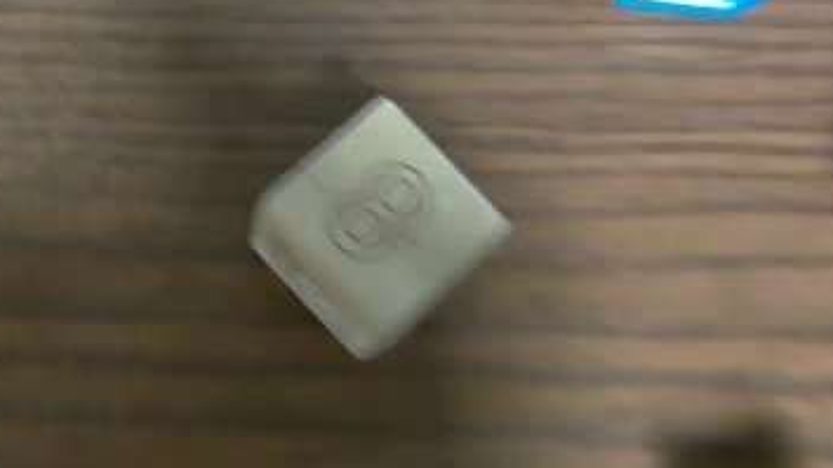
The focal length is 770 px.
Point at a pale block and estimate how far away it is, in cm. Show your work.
Pixel: (375, 224)
Opposite edges: (299, 297), (446, 158)
Apparent size = √((446 - 299)² + (297 - 158)²) = 202 px
Actual size ≈ 3.4 cm
Distance = focal length · actual size / apparent size = 770 · 3.4 / 202 = 13.0 cm
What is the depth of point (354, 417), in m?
0.150
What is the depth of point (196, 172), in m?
0.155
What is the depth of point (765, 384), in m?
0.162
